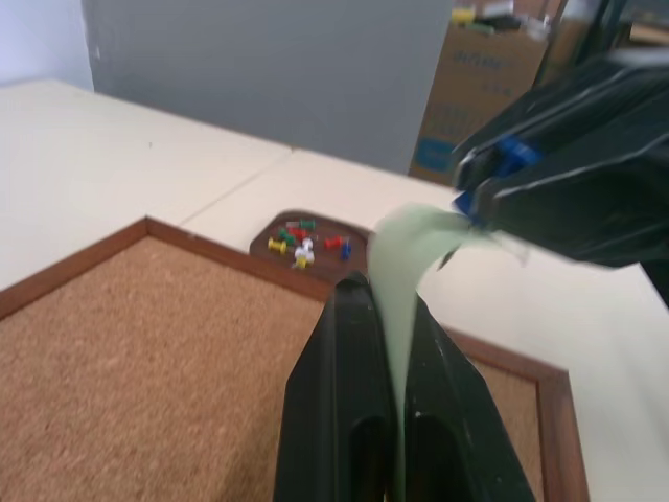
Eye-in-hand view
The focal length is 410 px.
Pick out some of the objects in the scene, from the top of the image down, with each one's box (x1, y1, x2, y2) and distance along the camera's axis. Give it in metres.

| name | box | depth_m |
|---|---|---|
| brown wooden tray | [249, 210, 370, 284] | 0.289 |
| cork board | [0, 224, 558, 502] | 0.189 |
| red push pin | [324, 236, 348, 249] | 0.313 |
| yellow push pin | [268, 237, 287, 254] | 0.293 |

